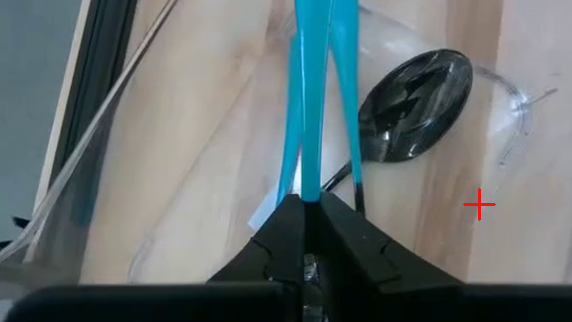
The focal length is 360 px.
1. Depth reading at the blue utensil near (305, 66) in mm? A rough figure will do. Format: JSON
{"answer_mm": 98}
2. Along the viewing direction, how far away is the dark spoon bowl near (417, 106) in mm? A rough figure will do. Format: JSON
{"answer_mm": 173}
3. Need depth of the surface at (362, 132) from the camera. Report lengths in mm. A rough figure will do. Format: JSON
{"answer_mm": 190}
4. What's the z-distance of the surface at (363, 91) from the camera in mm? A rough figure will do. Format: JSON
{"answer_mm": 201}
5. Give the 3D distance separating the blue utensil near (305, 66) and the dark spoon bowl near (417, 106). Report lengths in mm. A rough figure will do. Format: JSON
{"answer_mm": 94}
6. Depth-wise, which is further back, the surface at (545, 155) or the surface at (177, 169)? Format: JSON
{"answer": "surface at (177, 169)"}
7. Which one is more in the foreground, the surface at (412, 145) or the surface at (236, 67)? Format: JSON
{"answer": "surface at (412, 145)"}
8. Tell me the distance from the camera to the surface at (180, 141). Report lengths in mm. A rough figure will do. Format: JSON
{"answer_mm": 224}
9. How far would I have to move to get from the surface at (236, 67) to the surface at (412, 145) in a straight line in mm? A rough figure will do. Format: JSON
{"answer_mm": 113}
